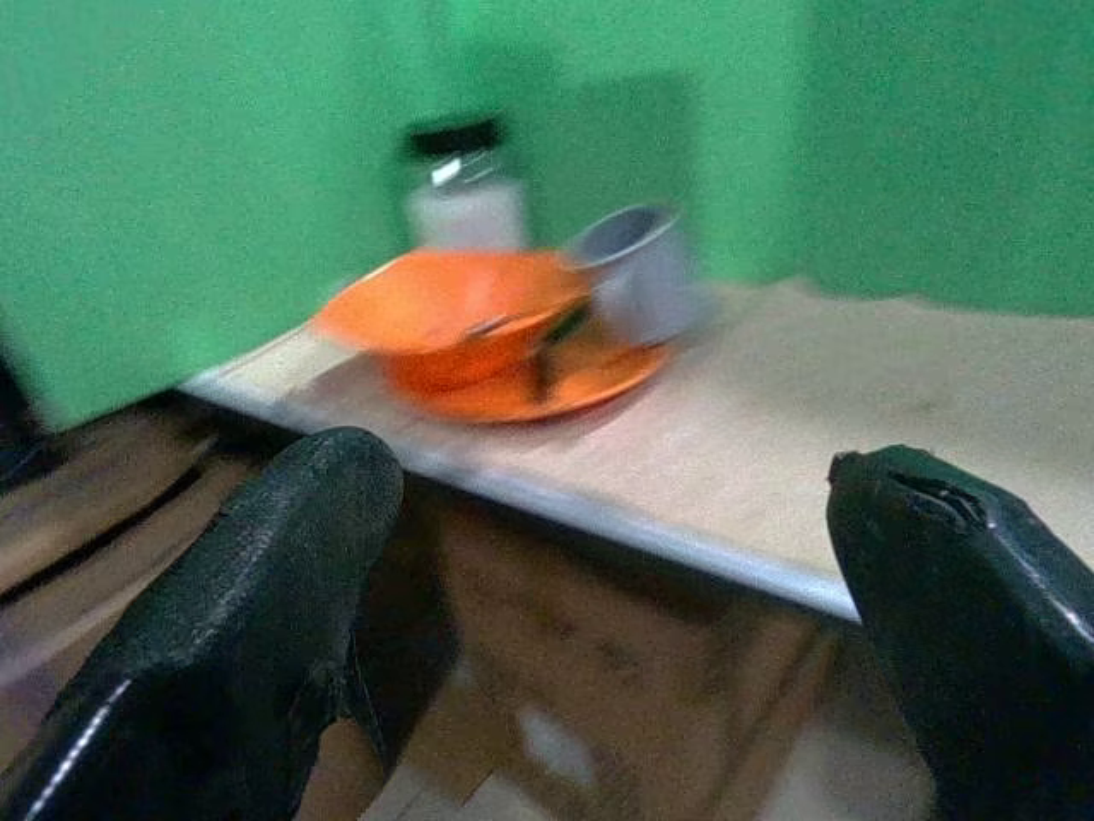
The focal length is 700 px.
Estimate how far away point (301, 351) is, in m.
0.580
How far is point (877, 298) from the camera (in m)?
0.543
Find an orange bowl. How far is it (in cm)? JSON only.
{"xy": [419, 312], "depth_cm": 54.7}
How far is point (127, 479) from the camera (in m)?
0.732
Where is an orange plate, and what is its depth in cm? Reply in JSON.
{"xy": [599, 368], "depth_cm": 47.1}
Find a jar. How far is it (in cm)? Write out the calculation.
Location: (465, 204)
Edge pixels: (412, 183), (520, 183)
Span in pixels = 520 - 412 = 108 px
Physical span ~ 9.7 cm
Depth = focal length * physical span / span in pixels = 700 * 9.7 / 108 = 62.9 cm
